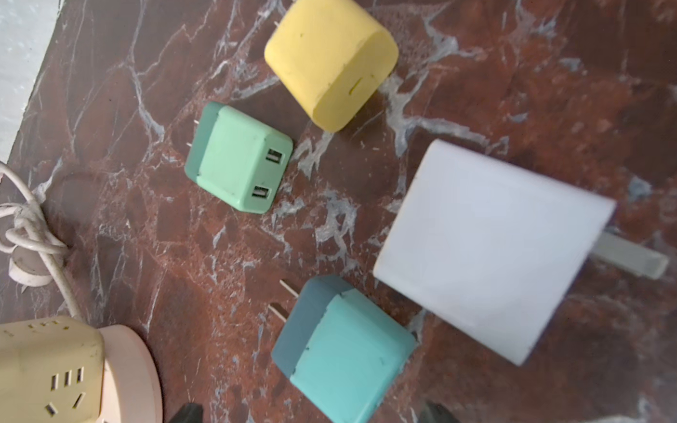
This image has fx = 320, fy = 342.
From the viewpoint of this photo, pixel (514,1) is 131 mm away.
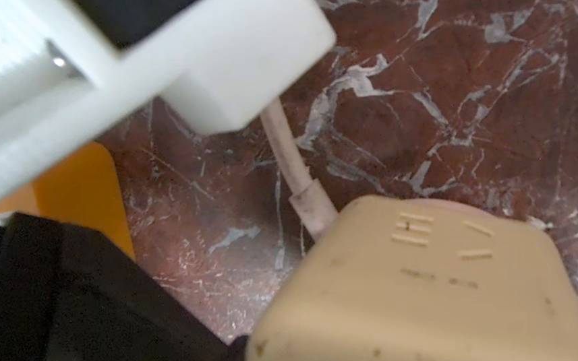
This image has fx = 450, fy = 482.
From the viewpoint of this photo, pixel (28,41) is 81 mm away.
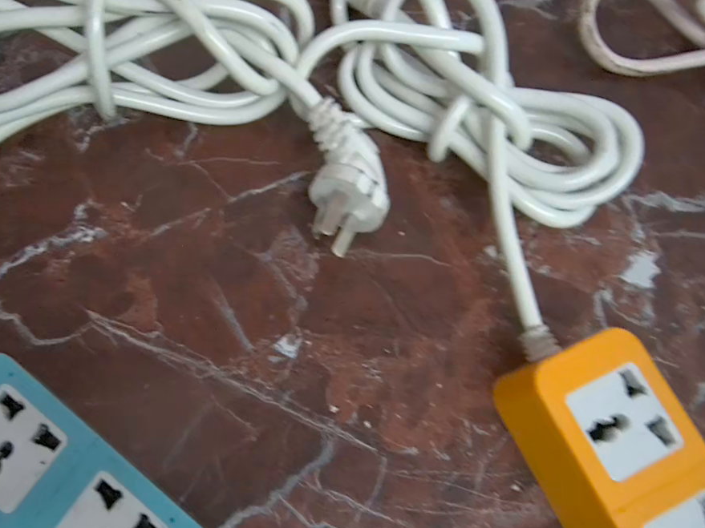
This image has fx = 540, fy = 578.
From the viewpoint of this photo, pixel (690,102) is 353 mm away.
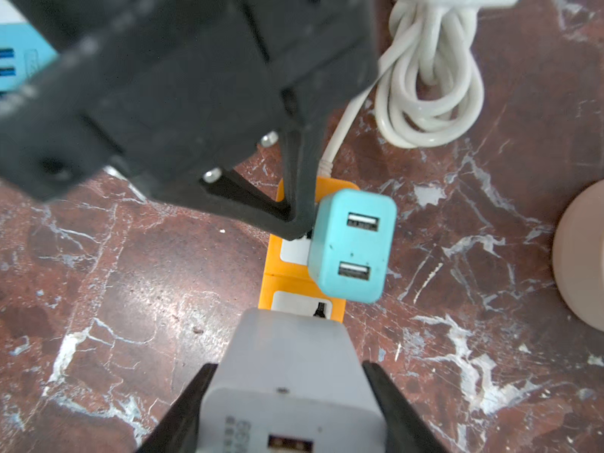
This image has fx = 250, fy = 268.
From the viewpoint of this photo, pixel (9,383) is 165 mm away.
